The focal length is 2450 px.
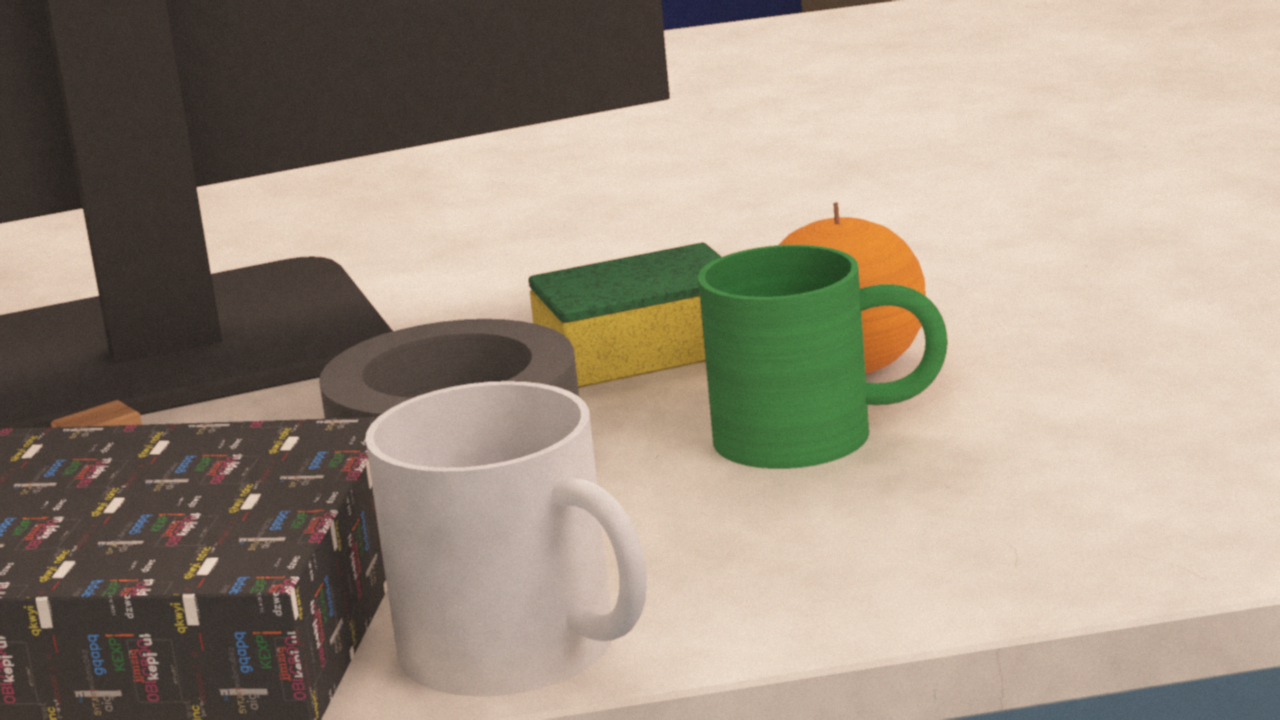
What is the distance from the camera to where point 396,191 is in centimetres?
150.5

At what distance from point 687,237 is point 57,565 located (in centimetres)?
54.6

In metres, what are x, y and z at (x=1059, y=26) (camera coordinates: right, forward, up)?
(0.295, 1.725, 0.234)

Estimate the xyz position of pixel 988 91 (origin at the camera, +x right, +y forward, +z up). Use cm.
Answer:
(22.6, 158.8, 17.4)

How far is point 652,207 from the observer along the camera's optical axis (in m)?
1.43

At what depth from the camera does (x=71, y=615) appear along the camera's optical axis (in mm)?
879

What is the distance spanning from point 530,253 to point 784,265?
0.30 m

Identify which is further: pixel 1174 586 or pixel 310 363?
pixel 310 363

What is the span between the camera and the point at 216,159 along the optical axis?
4.100ft

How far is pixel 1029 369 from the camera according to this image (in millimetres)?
1145

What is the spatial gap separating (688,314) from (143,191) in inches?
10.96

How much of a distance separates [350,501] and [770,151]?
0.63 meters

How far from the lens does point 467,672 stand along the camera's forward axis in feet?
2.95

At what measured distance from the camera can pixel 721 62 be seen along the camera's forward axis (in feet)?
5.64

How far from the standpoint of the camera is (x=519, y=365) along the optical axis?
3.651ft

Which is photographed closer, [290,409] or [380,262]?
[290,409]

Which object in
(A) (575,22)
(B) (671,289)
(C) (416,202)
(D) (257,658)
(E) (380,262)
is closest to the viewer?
(D) (257,658)
